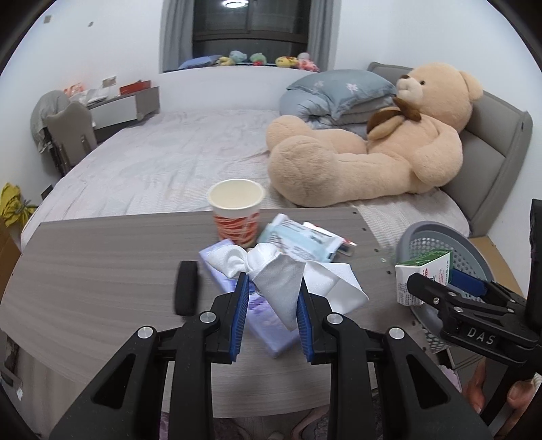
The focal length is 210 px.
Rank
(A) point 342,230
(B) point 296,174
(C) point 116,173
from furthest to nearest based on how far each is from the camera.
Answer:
(C) point 116,173 → (B) point 296,174 → (A) point 342,230

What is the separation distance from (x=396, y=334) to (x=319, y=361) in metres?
0.032

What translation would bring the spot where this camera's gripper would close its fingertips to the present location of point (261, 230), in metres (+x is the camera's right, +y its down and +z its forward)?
(-0.016, -0.029, 0.196)

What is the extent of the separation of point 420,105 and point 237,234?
2.994 ft

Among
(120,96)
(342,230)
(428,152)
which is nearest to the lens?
(342,230)

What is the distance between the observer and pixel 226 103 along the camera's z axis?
4.839 ft

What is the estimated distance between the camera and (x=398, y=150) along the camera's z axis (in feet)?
2.085

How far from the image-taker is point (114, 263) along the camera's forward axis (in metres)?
0.246

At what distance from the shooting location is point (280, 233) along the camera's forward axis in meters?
0.287

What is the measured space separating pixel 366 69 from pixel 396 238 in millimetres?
1735

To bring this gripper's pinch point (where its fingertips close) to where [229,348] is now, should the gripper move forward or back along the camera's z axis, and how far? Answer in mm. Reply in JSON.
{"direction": "back", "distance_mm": 66}

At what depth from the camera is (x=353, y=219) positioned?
1.197 feet

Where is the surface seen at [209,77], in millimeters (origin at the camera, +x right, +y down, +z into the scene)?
(-503, -1206, 1302)

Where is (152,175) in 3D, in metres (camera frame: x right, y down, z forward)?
(-0.411, -0.177, 0.621)

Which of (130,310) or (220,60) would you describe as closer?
(130,310)

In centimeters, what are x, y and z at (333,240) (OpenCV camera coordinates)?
(8.4, 1.8, 27.4)

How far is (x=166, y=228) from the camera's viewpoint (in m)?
0.311

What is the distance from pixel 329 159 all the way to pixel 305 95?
87.1 cm

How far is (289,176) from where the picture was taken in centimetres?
44.6

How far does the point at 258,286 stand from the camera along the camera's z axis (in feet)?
0.389

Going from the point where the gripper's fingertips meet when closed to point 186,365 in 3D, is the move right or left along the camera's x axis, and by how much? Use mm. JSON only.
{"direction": "left", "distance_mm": 27}

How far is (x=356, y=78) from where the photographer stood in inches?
34.49

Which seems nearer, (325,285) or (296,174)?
(325,285)

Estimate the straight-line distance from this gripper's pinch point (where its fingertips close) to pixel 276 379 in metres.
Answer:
0.123

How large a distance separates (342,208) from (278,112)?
55.09 inches

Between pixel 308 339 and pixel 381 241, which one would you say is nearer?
pixel 308 339

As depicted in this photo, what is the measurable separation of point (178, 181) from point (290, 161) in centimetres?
37.3
